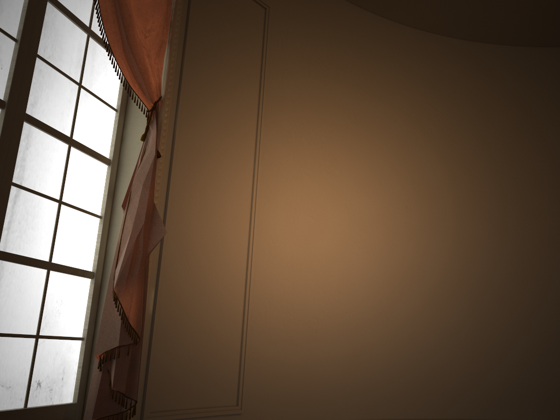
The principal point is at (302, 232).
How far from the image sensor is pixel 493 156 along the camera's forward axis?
14.2ft

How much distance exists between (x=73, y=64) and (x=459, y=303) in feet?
10.5

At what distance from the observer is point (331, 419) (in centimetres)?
332

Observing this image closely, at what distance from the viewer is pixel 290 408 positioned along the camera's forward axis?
124 inches

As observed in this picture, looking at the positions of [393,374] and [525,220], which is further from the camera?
[525,220]

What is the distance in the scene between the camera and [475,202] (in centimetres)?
421

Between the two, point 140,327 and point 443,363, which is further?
point 443,363

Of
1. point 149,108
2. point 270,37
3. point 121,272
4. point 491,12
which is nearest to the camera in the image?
point 121,272

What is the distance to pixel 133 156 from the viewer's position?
105 inches

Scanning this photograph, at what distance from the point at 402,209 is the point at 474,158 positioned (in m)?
0.90

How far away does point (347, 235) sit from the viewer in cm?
368

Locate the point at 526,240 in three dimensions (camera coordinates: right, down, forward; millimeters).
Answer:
(1934, 73, 4178)

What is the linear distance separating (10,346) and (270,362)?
4.97 feet

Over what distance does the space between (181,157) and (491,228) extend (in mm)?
2735

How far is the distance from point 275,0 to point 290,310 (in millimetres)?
2283

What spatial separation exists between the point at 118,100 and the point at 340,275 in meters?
1.90

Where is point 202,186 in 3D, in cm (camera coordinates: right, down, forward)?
(-59, -27, 287)

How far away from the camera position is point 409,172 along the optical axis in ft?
13.4

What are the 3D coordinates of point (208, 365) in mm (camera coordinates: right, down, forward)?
(-533, 754, 2757)

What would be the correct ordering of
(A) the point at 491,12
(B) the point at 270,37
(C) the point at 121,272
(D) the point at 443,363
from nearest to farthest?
(C) the point at 121,272, (B) the point at 270,37, (D) the point at 443,363, (A) the point at 491,12

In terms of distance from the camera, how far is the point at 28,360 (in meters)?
2.12

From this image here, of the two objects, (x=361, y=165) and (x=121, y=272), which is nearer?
(x=121, y=272)

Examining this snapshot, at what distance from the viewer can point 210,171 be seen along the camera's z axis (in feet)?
9.64
